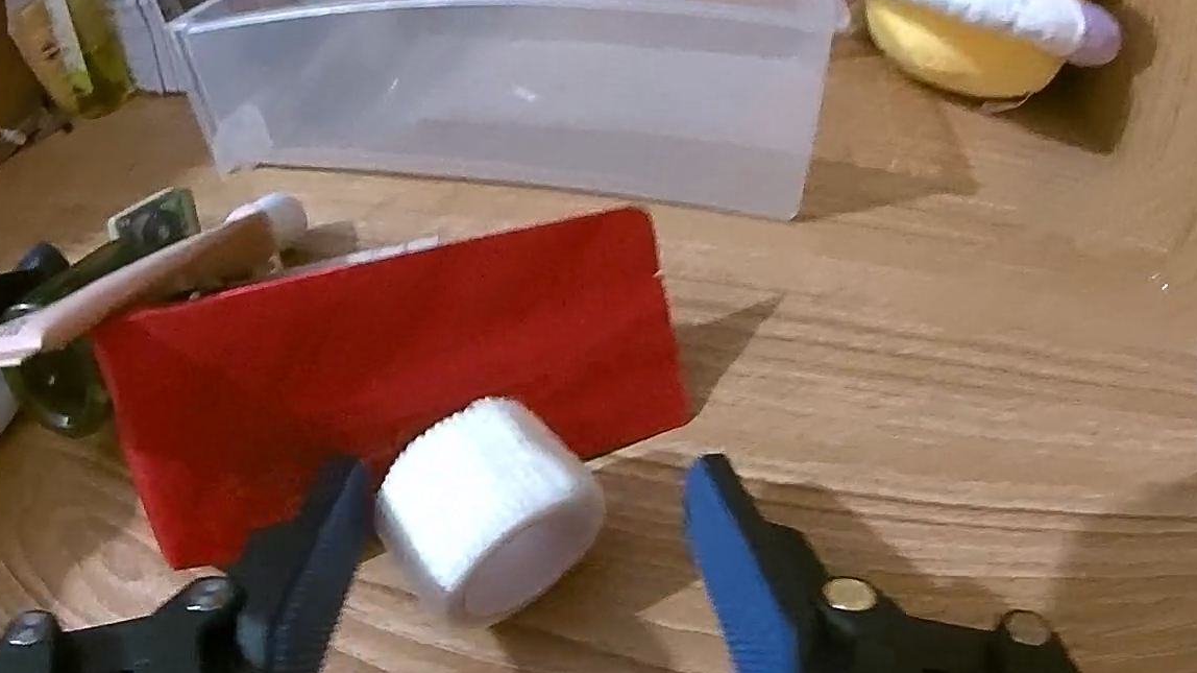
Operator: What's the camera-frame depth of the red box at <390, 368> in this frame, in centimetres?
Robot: The range from the camera to the red box at <390, 368> is 13.1 centimetres.
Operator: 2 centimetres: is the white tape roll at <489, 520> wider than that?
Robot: Yes.
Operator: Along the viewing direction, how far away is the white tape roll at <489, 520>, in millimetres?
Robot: From the lens, the white tape roll at <489, 520> is about 98 millimetres away.
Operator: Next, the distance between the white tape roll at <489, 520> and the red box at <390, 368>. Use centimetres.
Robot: The white tape roll at <489, 520> and the red box at <390, 368> sit about 4.5 centimetres from each other.
